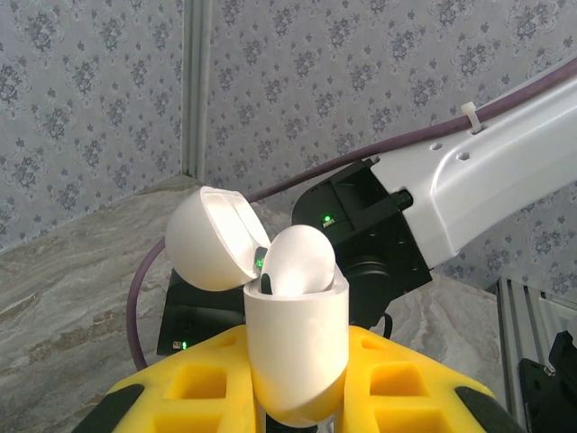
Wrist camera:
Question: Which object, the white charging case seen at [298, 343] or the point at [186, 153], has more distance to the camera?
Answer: point at [186, 153]

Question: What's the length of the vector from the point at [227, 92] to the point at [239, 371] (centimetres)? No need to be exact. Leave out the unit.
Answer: 79

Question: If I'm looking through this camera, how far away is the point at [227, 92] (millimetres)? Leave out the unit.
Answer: 780

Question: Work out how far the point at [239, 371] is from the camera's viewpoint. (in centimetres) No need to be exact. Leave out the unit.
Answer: 7

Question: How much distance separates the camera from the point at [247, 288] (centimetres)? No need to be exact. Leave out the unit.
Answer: 7

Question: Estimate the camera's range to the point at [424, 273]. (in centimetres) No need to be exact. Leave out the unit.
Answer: 20

